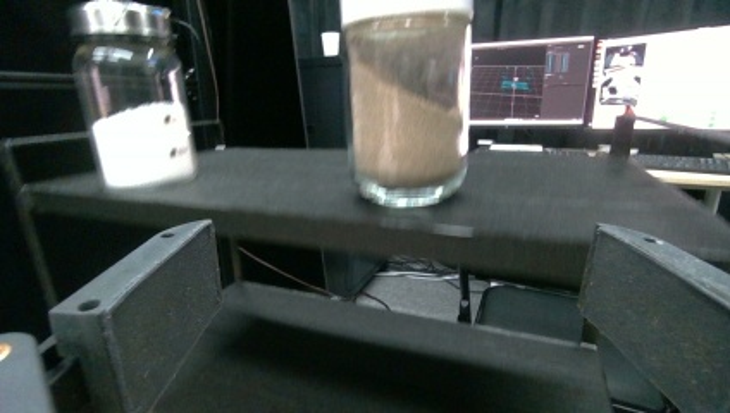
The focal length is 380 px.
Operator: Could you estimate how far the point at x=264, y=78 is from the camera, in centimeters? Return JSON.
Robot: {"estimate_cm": 141.5}
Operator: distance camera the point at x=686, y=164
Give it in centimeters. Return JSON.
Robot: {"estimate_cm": 132.3}
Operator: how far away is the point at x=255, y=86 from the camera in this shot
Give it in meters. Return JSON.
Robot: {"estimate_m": 1.399}
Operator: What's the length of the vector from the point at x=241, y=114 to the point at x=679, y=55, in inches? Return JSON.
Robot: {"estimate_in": 67.9}
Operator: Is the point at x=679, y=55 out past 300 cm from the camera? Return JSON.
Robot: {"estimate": false}
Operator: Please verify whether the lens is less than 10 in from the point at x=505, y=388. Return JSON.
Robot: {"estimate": false}
